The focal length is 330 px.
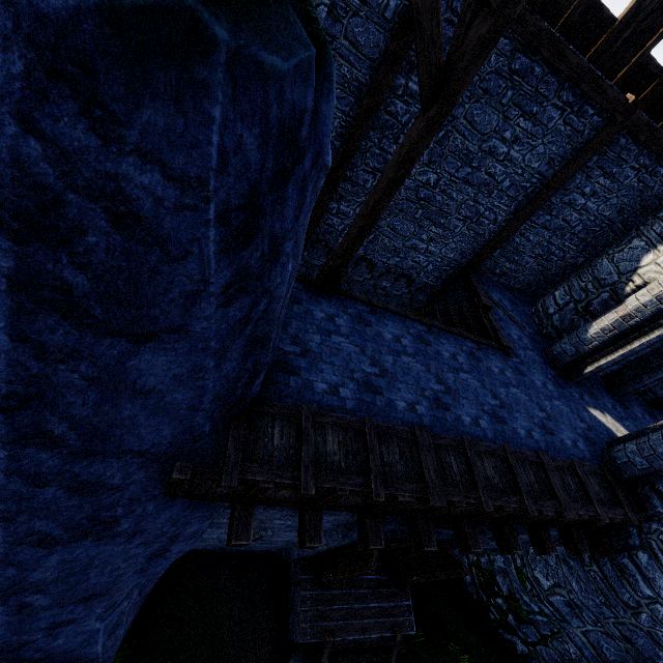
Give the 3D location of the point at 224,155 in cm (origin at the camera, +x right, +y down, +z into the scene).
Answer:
(-74, -122, 229)

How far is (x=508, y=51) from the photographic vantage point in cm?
646

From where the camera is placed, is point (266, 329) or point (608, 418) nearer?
point (266, 329)

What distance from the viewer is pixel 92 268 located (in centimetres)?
224

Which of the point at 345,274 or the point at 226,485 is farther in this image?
the point at 345,274

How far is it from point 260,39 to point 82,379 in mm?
2787

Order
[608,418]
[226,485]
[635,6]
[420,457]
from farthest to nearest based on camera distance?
[608,418] → [635,6] → [420,457] → [226,485]

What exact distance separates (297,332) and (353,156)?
4.82 metres

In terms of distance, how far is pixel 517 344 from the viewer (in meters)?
8.98

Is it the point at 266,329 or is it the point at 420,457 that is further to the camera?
the point at 420,457

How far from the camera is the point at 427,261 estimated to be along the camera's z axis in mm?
10328

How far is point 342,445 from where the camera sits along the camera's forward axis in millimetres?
4609

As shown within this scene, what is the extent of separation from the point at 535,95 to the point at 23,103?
886cm

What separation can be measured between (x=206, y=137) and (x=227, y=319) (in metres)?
1.51

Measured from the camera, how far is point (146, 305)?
2.56 metres

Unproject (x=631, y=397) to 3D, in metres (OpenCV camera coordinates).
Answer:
(9.42, 2.07, 10.41)

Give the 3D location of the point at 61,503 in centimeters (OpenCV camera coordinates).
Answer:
(-260, 166, 320)

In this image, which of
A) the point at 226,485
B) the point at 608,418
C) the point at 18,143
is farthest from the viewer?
the point at 608,418

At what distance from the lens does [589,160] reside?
8039 millimetres

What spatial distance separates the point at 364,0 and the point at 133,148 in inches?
251

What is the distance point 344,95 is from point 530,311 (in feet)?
28.0

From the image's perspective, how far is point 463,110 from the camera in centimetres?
721

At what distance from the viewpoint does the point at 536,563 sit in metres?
8.68
